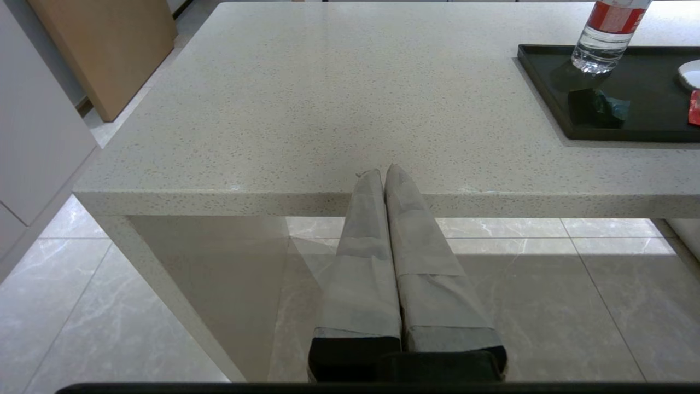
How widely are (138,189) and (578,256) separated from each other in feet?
4.744

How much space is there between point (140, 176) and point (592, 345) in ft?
4.338

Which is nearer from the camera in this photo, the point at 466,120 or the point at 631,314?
the point at 466,120

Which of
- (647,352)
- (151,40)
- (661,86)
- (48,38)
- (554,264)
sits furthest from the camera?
(151,40)

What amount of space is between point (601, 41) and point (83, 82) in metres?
2.236

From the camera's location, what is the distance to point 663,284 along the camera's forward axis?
4.051 feet

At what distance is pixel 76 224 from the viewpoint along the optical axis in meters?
1.482

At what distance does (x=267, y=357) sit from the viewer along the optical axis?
1073 mm

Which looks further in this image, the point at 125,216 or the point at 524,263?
the point at 524,263

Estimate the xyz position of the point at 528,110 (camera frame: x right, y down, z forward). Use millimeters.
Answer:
(245, -127, 488)

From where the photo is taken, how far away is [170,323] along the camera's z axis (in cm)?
120.4

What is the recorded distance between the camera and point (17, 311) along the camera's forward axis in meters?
1.254

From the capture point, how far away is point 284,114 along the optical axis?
0.478 metres

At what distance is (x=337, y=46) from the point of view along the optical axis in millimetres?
629

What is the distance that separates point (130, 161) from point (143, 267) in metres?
0.164

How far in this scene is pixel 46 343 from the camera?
1179 millimetres

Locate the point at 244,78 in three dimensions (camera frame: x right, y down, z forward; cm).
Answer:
(-16.4, -19.0, 54.6)

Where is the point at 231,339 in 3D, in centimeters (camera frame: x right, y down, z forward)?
(-25.6, 29.4, 75.8)

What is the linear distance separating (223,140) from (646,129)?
51.4 centimetres

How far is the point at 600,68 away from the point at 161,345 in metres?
1.368

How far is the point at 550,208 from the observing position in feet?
1.282

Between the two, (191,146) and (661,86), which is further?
(661,86)

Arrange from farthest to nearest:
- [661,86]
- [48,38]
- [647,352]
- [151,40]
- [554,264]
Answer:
[151,40] → [48,38] → [554,264] → [647,352] → [661,86]
